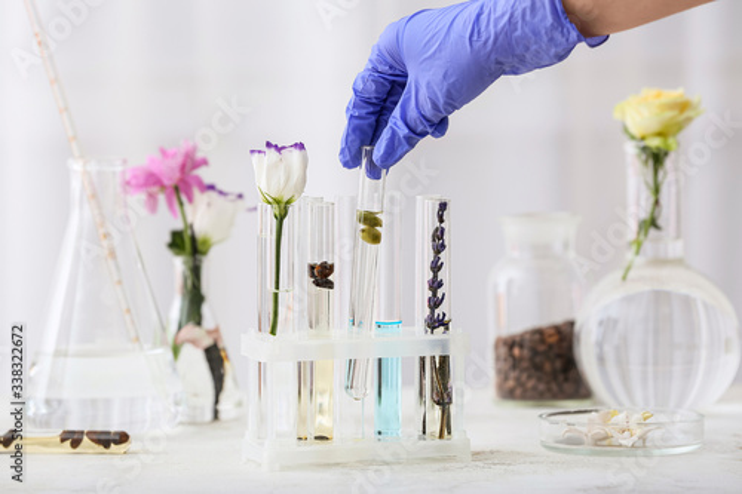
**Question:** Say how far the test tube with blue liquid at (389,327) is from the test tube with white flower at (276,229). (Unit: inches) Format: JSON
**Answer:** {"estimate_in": 3.6}

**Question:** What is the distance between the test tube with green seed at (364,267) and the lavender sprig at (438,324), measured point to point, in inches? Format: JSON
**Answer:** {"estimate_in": 2.2}

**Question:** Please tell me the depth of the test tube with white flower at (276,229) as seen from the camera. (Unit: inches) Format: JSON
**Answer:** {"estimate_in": 33.6}

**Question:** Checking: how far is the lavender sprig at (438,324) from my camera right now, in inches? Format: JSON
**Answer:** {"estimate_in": 34.2}

